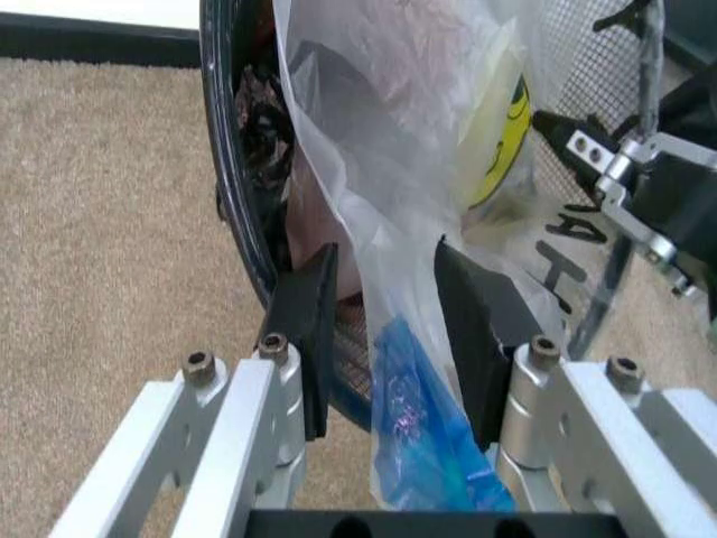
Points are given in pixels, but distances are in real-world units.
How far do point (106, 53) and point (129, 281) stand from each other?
22.1cm

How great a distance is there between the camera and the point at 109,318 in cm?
39.2

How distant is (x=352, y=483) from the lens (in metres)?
0.432

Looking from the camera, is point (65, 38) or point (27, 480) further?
point (65, 38)

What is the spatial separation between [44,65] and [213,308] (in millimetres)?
299

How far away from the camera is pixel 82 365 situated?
373 mm

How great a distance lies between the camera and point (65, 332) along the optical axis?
376mm

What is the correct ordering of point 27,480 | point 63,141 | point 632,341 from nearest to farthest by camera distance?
point 27,480, point 63,141, point 632,341

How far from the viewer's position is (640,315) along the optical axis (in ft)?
2.169

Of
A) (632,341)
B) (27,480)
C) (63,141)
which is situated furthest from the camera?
(632,341)

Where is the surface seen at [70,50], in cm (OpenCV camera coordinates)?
(-34.6, -19.7, 43.2)

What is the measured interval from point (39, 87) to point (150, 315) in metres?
0.245

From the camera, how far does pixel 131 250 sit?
41.6cm

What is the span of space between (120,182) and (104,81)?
106 mm

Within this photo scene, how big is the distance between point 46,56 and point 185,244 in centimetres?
23.4

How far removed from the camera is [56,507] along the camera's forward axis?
339 millimetres

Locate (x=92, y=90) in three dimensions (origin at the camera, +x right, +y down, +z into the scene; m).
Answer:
(-0.327, -0.166, 0.443)

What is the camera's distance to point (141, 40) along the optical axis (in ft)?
1.460

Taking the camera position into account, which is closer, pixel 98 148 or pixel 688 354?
pixel 98 148

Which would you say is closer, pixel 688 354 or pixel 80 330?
pixel 80 330

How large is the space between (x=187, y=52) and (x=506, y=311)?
50.8 cm

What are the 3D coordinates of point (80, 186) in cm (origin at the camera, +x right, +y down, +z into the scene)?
(-32.0, -7.2, 41.5)

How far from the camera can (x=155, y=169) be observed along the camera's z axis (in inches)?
17.63
